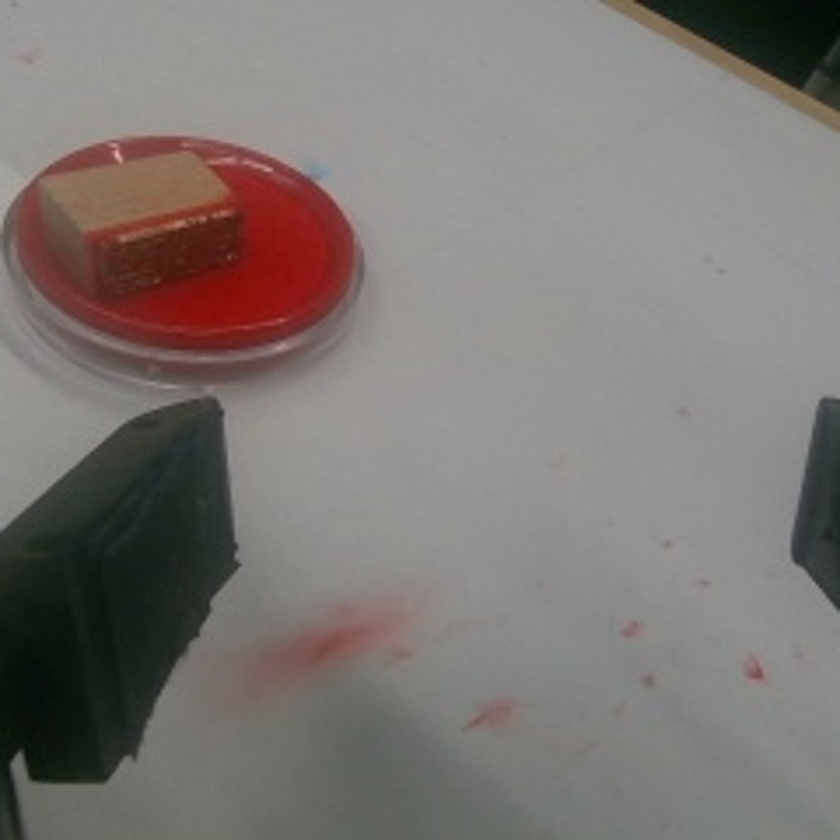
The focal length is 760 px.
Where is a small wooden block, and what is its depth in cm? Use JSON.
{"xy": [141, 218], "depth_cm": 15.4}
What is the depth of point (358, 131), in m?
0.257
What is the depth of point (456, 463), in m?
0.172
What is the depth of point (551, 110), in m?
0.308
